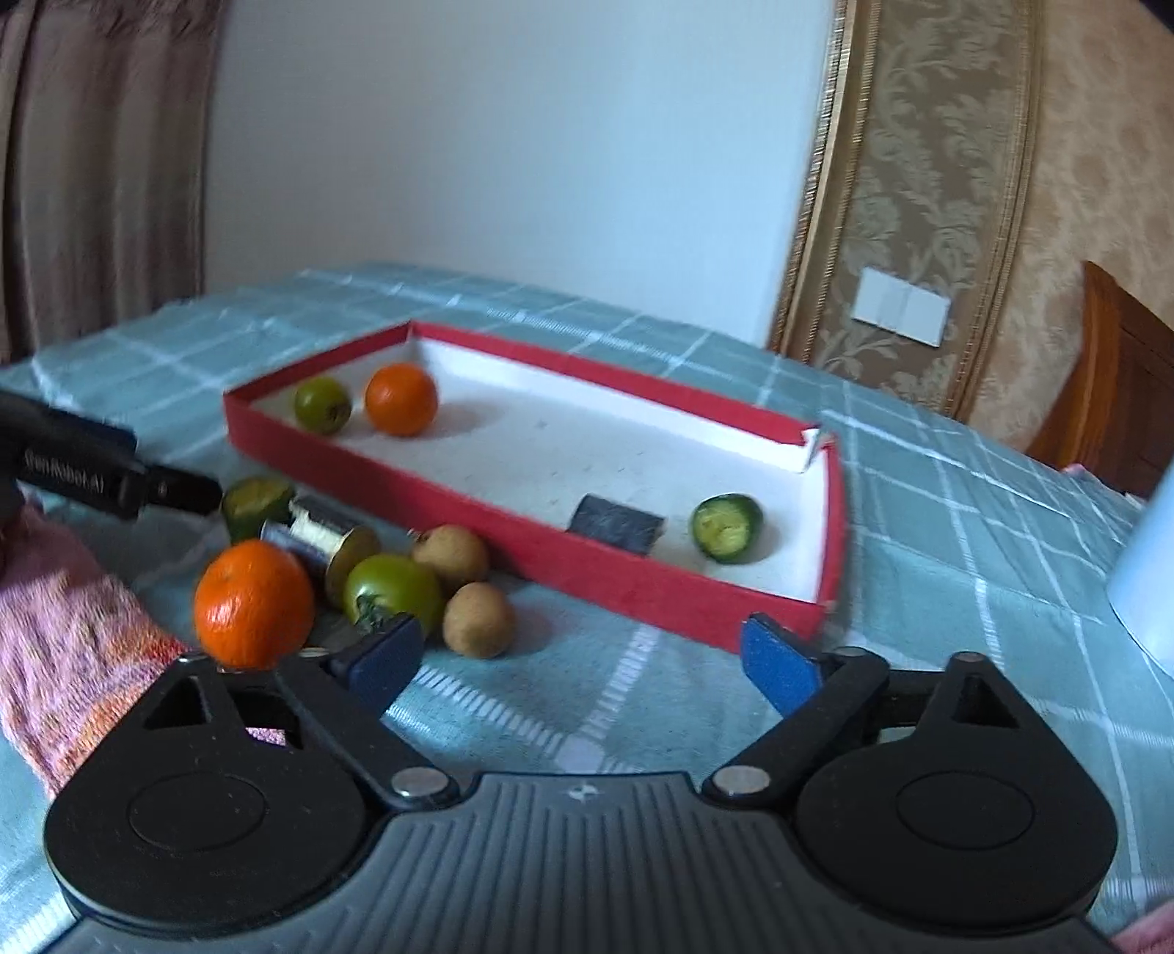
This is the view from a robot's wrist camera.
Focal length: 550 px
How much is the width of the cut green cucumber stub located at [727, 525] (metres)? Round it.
Roughly 0.03 m.

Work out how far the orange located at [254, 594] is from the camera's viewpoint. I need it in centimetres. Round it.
It's roughly 14 cm from the lens.

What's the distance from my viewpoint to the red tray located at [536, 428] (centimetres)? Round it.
Looks like 34 cm.

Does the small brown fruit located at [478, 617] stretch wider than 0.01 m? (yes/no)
Yes.

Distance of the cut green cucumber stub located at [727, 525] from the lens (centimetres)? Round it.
Somewhere near 24 cm.

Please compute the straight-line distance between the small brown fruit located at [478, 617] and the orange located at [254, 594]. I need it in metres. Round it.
That's roughly 0.07 m.

